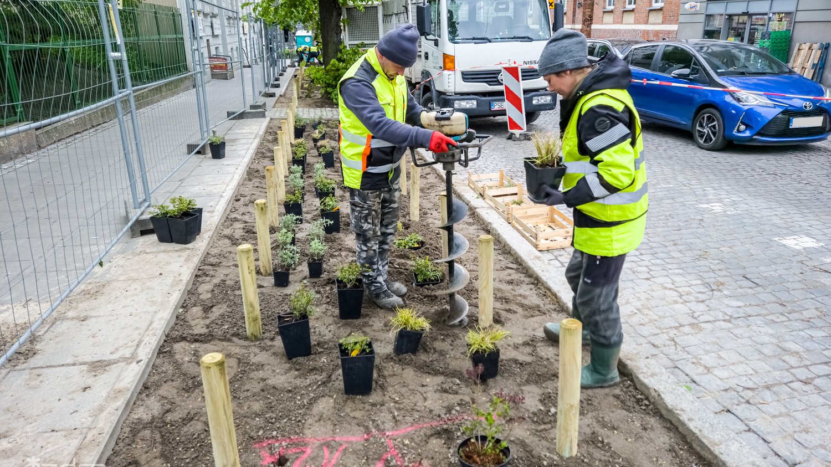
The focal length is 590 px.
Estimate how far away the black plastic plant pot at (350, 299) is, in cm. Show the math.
Endpoints: (357, 279), (357, 319)
True size ~ 29.6 cm
Size in the image = 319 - 279 = 40 px
Depth = focal length * true size / size in the image = 590 * 29.6 / 40 = 436.6 cm
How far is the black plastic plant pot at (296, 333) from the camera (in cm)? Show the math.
Endpoints: (290, 312), (290, 360)
True size ~ 31.2 cm
Size in the image = 360 - 312 = 48 px
Depth = focal length * true size / size in the image = 590 * 31.2 / 48 = 383.5 cm
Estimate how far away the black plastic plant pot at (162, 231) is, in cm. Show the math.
Endpoints: (158, 216), (163, 242)
True size ~ 25.9 cm
Size in the image = sqrt((163 - 158)**2 + (242 - 216)**2) = 26 px
Depth = focal length * true size / size in the image = 590 * 25.9 / 26 = 587.7 cm
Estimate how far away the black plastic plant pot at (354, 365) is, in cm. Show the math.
Endpoints: (368, 341), (368, 394)
True size ~ 30.9 cm
Size in the image = 394 - 341 = 53 px
Depth = focal length * true size / size in the image = 590 * 30.9 / 53 = 344.0 cm
